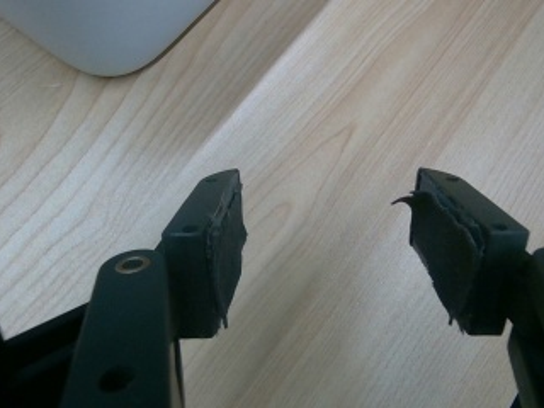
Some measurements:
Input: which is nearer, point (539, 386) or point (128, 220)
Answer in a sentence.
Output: In the comparison between point (539, 386) and point (128, 220), the closer to the camera is point (539, 386).
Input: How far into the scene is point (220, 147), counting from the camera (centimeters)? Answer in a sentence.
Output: The z-distance from the camera to point (220, 147) is 17.4cm.
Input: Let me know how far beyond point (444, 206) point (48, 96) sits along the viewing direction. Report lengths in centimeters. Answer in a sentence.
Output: The depth of point (48, 96) exceeds that of point (444, 206) by 9.4cm.
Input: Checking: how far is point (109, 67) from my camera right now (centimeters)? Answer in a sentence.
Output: The distance between the lens and point (109, 67) is 17.1cm.
